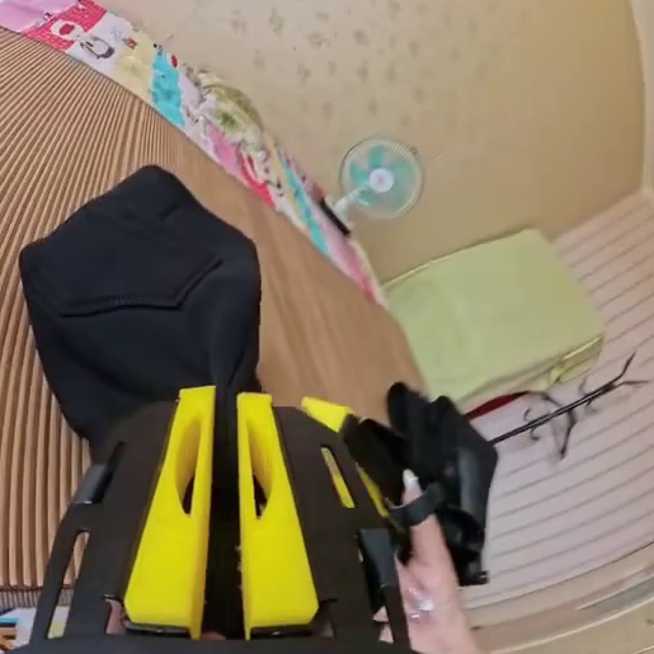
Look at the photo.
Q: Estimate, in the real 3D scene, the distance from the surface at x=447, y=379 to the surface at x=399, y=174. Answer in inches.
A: About 47.8 in apart.
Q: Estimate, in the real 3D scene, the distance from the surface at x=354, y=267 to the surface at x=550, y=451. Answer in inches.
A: About 73.3 in apart.
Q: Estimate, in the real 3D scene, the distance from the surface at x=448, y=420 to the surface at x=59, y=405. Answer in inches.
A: About 33.6 in apart.
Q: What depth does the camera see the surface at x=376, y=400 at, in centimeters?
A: Maybe 83.3 cm.
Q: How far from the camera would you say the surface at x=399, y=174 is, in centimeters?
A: It's roughly 146.2 cm from the lens.
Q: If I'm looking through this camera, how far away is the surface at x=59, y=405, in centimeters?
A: 18.5 cm or so.
